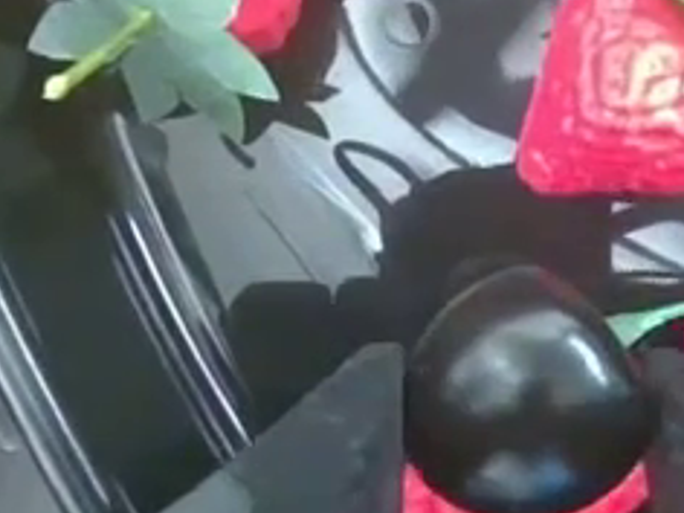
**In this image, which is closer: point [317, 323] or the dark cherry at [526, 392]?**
the dark cherry at [526, 392]

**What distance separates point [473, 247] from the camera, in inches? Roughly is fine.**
5 in

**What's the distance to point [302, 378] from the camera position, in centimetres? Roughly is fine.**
14 cm

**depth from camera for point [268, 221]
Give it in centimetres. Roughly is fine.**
14 cm

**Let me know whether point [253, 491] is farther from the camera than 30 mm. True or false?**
true

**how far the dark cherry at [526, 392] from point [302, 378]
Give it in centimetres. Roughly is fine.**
5 cm

